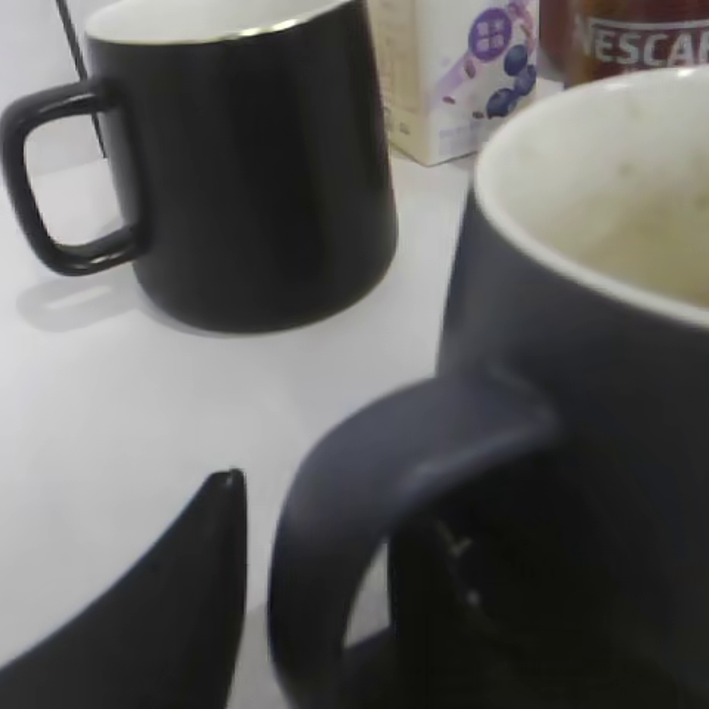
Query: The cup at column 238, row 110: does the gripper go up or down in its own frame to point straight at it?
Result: Move up.
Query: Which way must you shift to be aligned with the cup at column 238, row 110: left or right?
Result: Pretty sure it's left.
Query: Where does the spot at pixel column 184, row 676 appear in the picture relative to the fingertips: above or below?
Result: The spot at pixel column 184, row 676 appears below the fingertips in the picture.
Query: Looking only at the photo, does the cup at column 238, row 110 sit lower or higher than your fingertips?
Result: The cup at column 238, row 110 is higher in the photo.
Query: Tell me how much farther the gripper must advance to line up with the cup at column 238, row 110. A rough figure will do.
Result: Approximately 0.09 m.
